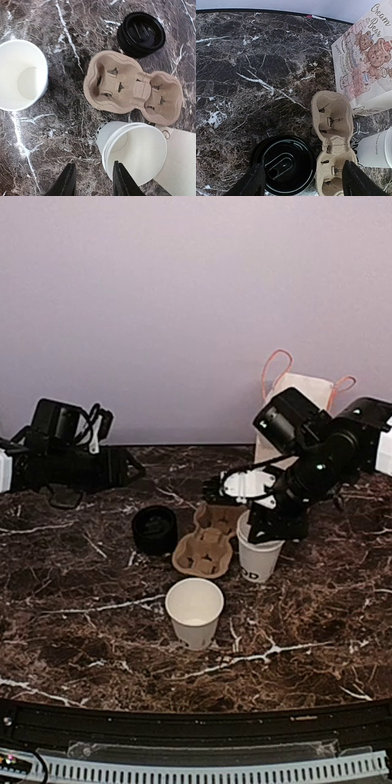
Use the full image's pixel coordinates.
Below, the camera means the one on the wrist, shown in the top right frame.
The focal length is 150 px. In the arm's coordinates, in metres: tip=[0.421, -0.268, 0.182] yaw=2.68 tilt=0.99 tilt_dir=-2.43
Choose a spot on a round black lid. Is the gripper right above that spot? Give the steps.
Round black lid: at (282, 164)
Spot straight below the gripper: (251, 163)
Offset right in the image ≈ 0.034 m
Offset up in the image ≈ 0.000 m
Image right, in the arm's axes = (cos(yaw), sin(yaw)) = (cos(2.68), sin(2.68)) = (-0.895, 0.445)
Image up, in the arm's axes = (-sin(yaw), cos(yaw)) = (-0.445, -0.895)
Move = offset right * image right + offset up * image up = 0.034 * (-0.895, 0.445) + 0.000 * (-0.445, -0.895) = (-0.030, 0.015) m
New position = tip + move = (0.421, -0.268) + (-0.030, 0.015) = (0.391, -0.253) m
Distance to move = sqrt((-0.030)^2 + 0.015^2) = 0.034 m
Lined up (within 0.02 m)? 0.034 >= 0.02, so no
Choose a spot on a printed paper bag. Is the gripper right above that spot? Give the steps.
Printed paper bag: at (384, 58)
Spot straight below the gripper: (251, 163)
Offset right in the image ≈ 0.190 m
Offset up in the image ≈ 0.178 m
Image right, in the arm's axes = (cos(yaw), sin(yaw)) = (cos(2.68), sin(2.68)) = (-0.895, 0.445)
Image up, in the arm's axes = (-sin(yaw), cos(yaw)) = (-0.445, -0.895)
Move = offset right * image right + offset up * image up = 0.190 * (-0.895, 0.445) + 0.178 * (-0.445, -0.895) = (-0.249, -0.075) m
New position = tip + move = (0.421, -0.268) + (-0.249, -0.075) = (0.172, -0.343) m
Distance to move = sqrt((-0.249)^2 + (-0.075)^2) = 0.260 m
Lined up (within 0.02 m)? 0.260 >= 0.02, so no
